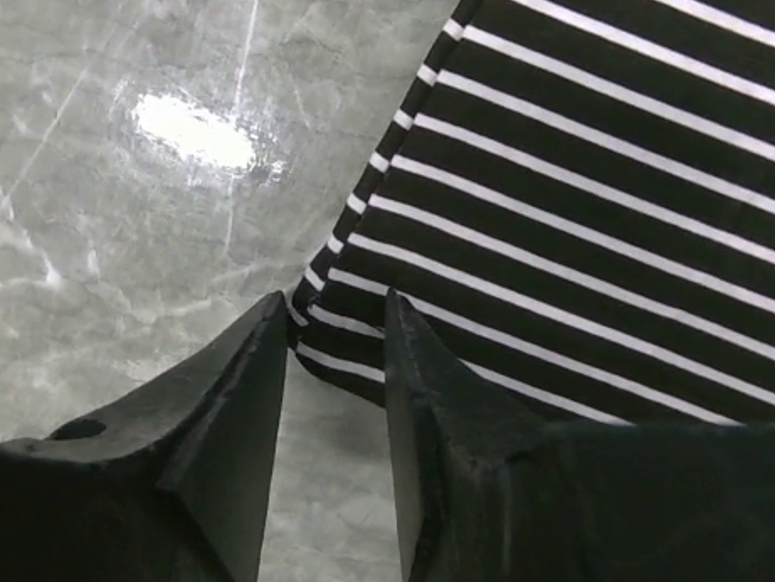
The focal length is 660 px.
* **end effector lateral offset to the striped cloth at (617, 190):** Right 0.059 m.
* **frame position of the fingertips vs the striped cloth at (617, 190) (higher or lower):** Lower.
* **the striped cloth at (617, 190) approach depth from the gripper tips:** 0.013 m.
